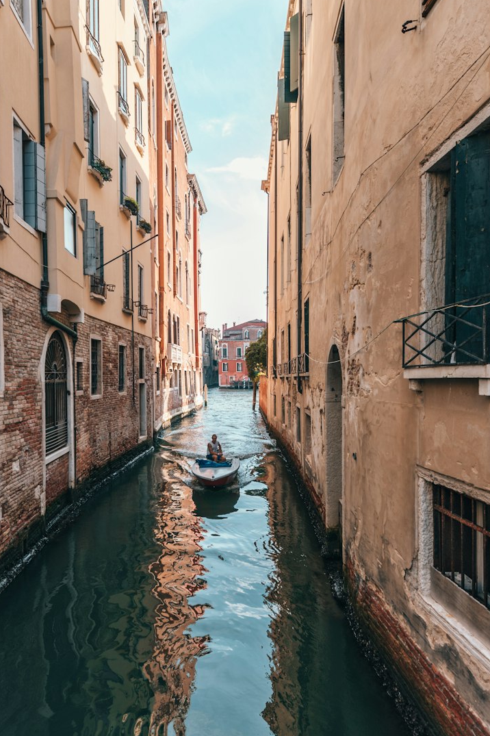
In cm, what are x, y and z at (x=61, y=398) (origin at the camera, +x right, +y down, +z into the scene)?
(-345, 58, 983)

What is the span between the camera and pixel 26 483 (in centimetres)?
751

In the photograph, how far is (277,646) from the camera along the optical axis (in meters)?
5.59

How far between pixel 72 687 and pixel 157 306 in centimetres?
1902

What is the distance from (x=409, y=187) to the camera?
4.35 m

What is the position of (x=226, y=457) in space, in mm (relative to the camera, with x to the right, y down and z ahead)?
(-496, 2254, 13558)

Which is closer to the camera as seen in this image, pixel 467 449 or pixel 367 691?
pixel 467 449

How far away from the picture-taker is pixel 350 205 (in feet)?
20.8

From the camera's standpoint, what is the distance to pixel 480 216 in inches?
136

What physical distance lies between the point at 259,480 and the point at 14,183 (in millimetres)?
9281

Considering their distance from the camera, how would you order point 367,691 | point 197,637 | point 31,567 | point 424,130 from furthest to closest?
1. point 31,567
2. point 197,637
3. point 367,691
4. point 424,130

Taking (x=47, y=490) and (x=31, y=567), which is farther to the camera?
(x=47, y=490)

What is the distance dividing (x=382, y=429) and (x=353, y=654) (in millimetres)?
2269

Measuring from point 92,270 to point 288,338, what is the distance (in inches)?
280

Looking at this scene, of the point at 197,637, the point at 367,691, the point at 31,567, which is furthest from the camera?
the point at 31,567

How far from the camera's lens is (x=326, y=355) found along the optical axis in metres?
8.21

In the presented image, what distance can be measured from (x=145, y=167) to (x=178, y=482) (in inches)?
421

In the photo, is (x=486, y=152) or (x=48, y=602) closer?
(x=486, y=152)

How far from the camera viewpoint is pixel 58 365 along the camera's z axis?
9648 millimetres

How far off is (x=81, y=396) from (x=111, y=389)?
2452mm

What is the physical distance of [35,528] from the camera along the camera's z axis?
7.85 metres

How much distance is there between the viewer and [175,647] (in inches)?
216

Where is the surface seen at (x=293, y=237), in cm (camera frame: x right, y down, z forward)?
(123, -331, 1359)
